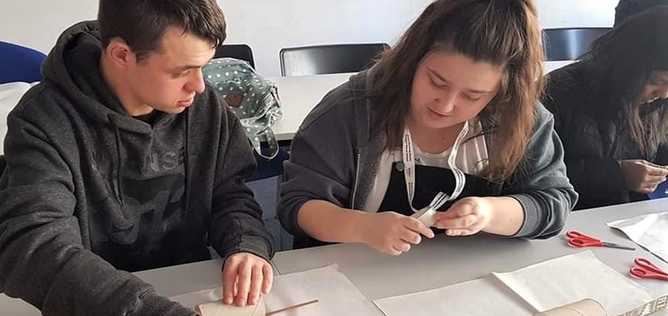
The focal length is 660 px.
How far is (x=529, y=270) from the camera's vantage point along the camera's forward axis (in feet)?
3.30

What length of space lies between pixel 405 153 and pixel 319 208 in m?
0.18

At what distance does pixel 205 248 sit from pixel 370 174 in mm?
325

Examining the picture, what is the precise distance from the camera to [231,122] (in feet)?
3.68

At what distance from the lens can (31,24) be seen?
285cm

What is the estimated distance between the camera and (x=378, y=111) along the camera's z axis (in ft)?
3.65

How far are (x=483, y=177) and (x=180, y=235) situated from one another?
0.53 m

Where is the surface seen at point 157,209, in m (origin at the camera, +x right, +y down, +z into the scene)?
(-0.29, 0.08, 1.08)

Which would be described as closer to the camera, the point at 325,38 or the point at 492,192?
the point at 492,192

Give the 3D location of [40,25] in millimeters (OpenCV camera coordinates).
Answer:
(-1276, -577, 2873)

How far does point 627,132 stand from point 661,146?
12 centimetres

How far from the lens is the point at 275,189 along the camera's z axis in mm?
2671

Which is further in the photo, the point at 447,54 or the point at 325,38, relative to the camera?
the point at 325,38

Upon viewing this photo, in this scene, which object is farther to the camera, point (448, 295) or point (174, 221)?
point (174, 221)

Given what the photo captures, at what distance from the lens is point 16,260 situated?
0.79 metres

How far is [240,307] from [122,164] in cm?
32

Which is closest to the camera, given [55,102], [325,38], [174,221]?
[55,102]

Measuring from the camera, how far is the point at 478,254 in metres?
1.05

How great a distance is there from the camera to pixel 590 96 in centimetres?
141

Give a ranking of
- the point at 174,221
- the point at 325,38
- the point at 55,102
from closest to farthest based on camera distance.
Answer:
1. the point at 55,102
2. the point at 174,221
3. the point at 325,38

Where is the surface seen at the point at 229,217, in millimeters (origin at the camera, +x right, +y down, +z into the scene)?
(-168, 95, 1062)

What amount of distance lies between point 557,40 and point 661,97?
1482 millimetres

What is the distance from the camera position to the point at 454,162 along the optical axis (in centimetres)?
113
